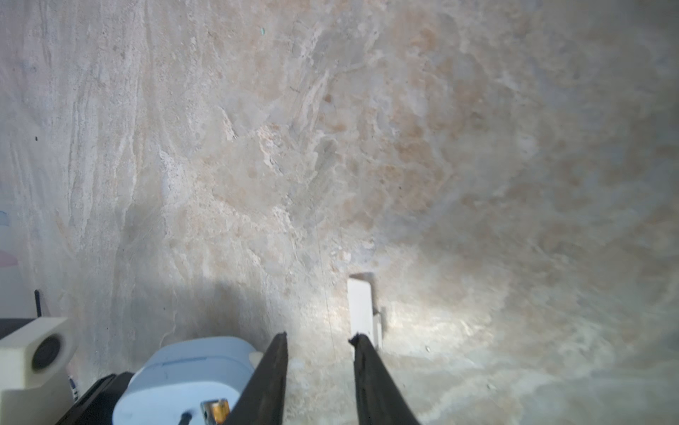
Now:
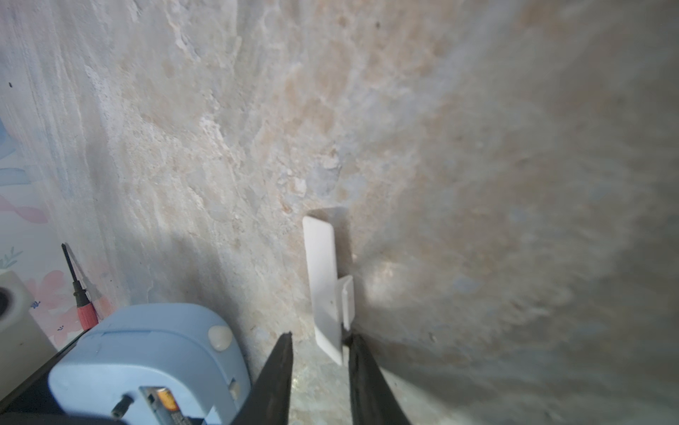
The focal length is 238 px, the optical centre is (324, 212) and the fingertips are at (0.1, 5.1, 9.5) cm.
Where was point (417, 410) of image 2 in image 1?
[418, 402]
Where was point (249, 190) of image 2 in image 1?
[305, 256]
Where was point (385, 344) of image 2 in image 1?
[398, 358]
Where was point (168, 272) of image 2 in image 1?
[201, 316]
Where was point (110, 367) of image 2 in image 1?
[179, 386]
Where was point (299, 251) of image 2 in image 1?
[340, 297]
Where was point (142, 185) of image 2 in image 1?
[194, 243]
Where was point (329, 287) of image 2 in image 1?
[368, 322]
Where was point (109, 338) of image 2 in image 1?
[171, 366]
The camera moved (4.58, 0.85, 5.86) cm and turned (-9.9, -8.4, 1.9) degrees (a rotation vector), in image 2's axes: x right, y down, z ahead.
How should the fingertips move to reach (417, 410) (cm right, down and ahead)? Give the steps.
Match in image 1: (418, 402)
Lens distortion: small, but non-square pixels can throw off triangulation
Depth by eye ≈ 9.2 cm
Right of the camera ≈ 3.6 cm
Down from the camera ≈ 7.1 cm
Offset = (right, down, depth) - fingertips = (3.6, 7.1, 9.2) - (0.1, 5.1, 9.5) = (3.5, 2.0, -0.3) cm
Would closing now pinch that exact spot? maybe
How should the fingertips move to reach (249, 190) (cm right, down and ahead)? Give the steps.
Match in image 1: (305, 256)
Lens distortion: small
Corrected for the turn = (305, 256) rotated by (9.9, 8.4, -1.9) degrees = (341, 214)
Shift in x = 341 - 249 = 92 px
Pixels from centre = 341 - 324 = 17 px
Depth = (focal length · move right - pixels from centre · move ahead) / shift = (238 · 4.58 - 17 · 5.86) / 92 = (1090.04 - 99.62) / 92 = 990.42 / 92 = 10.8 cm
Right of the camera = (x - centre x) · depth / focal length = (249 - 324) · 10.8 / 238 = -3.4 cm
Down from the camera = (y - centre y) · depth / focal length = (190 - 212) · 10.8 / 238 = -1.0 cm
Offset = (right, down, depth) - fingertips = (-3.4, -1.0, 10.8) - (0.1, 5.1, 9.5) = (-3.5, -6.1, 1.3) cm
Would closing now pinch that exact spot? no
